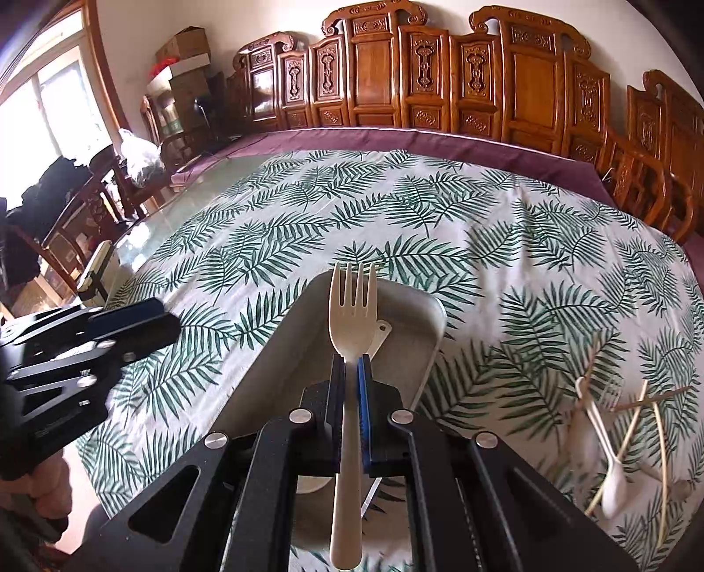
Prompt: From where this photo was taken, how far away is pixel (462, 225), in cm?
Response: 33.9 centimeters from the camera.

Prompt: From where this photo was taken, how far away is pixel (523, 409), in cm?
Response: 18.3 centimeters from the camera.

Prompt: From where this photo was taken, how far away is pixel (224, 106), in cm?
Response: 131.2 centimeters from the camera.

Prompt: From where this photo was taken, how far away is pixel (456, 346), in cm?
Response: 23.4 centimeters from the camera.

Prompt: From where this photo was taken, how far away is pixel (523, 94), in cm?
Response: 66.5 centimeters from the camera.

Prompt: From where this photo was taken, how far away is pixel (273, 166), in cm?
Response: 60.0 centimeters from the camera.

